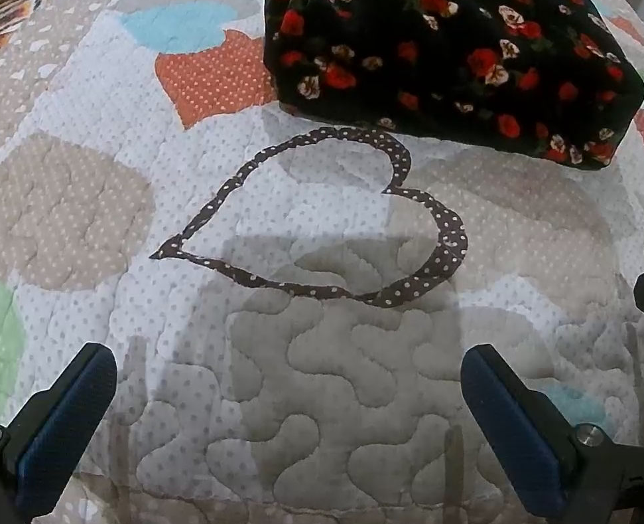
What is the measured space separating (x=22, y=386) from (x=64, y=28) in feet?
0.926

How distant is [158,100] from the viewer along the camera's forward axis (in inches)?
8.14

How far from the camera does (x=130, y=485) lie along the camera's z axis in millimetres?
111

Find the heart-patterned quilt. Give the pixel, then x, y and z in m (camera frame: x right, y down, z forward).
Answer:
(81,209), at (-0.108, -0.022, 0.160)

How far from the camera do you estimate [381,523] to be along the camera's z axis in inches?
4.55

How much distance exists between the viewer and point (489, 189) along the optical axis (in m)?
0.193

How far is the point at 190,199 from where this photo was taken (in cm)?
17.2

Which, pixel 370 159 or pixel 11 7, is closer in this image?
pixel 370 159

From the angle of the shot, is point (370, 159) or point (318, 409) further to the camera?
point (370, 159)

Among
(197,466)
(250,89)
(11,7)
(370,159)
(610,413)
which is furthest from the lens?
(11,7)

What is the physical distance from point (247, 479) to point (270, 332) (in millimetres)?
53

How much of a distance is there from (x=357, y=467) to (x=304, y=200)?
0.369ft

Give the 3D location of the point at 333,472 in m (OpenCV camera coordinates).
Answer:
(0.005, 0.068, 0.120)

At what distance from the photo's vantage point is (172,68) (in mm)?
223

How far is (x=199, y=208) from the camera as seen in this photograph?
0.170 meters

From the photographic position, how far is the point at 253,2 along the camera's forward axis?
0.280m

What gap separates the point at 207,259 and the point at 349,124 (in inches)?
4.27

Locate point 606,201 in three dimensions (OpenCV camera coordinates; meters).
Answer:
(0.173, -0.032, 0.202)
